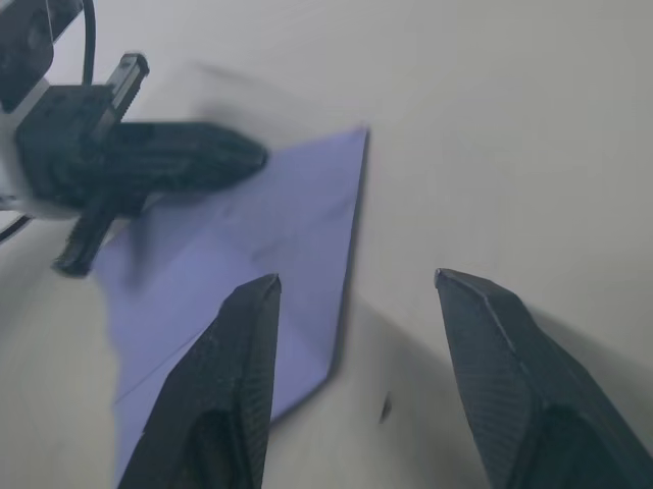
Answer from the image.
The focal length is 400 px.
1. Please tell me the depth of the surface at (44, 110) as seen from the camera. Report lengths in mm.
165
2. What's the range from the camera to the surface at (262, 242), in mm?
162
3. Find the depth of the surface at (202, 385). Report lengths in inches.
2.4
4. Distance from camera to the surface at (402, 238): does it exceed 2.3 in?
Yes
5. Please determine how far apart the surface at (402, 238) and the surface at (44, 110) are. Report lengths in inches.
6.3
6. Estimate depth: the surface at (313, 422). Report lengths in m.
0.118
